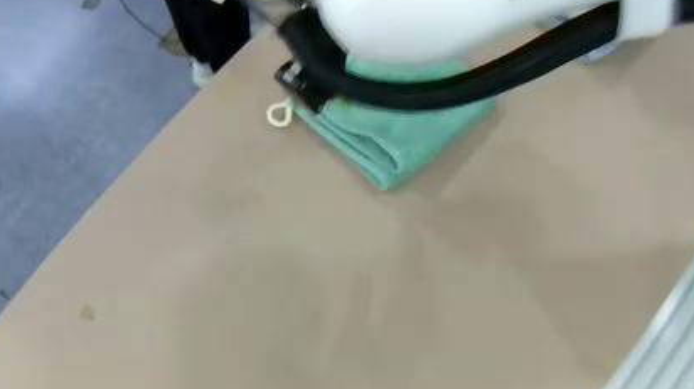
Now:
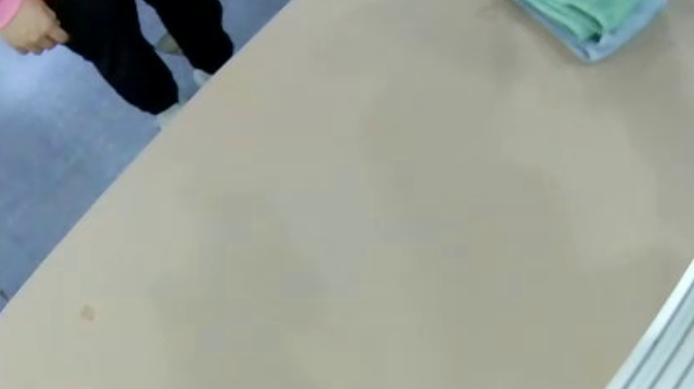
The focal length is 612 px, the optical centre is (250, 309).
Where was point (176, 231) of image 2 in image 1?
[175, 231]
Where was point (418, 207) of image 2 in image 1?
[417, 207]
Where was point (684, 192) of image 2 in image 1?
[682, 192]
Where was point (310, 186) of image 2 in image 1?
[309, 186]
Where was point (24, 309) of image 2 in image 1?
[25, 308]
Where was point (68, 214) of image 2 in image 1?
[68, 215]
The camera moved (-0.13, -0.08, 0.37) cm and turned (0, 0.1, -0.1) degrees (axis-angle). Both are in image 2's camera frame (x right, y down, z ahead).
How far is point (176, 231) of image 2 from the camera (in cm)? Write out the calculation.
Match in image 1: (175, 231)
Lens distortion: small
Without the rotation = (175, 231) rotated by (0, -0.1, 0.1) degrees = (174, 231)
Parallax in x = 174 - 176 = -2 px, too small to triangulate
Depth ≈ 72.3 cm
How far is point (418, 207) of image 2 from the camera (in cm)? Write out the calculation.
Match in image 1: (417, 207)
Lens distortion: small
Without the rotation = (417, 207) rotated by (0, -0.1, 0.1) degrees = (416, 207)
Parallax in x = 416 - 418 = -2 px, too small to triangulate
Depth ≈ 65.2 cm
